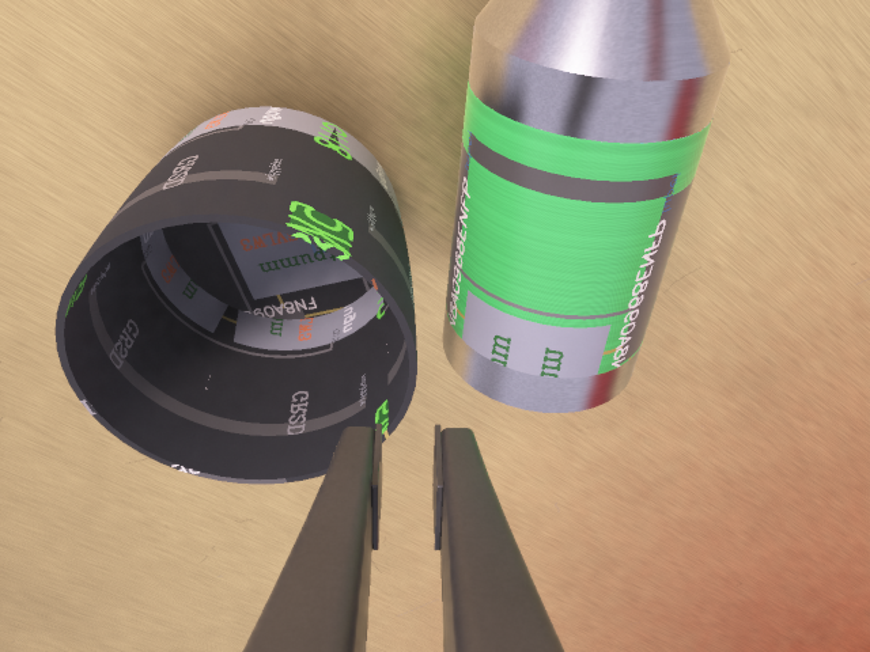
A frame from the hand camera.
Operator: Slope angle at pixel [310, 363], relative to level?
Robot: 85°
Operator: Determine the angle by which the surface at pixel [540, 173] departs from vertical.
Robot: 61°
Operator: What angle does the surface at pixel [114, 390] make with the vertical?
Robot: 1°
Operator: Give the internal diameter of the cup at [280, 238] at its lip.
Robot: 4 in
